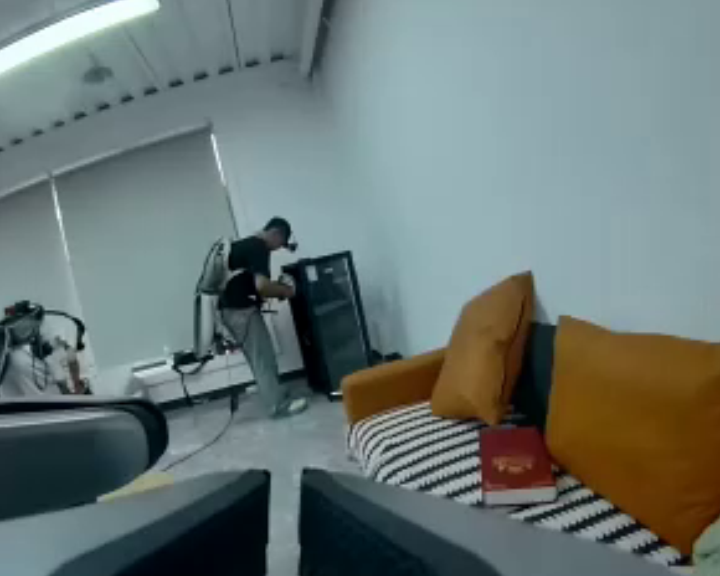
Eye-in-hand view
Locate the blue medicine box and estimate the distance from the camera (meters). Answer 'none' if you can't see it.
none

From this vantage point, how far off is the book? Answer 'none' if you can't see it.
0.89 meters

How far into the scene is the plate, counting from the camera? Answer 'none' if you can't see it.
none

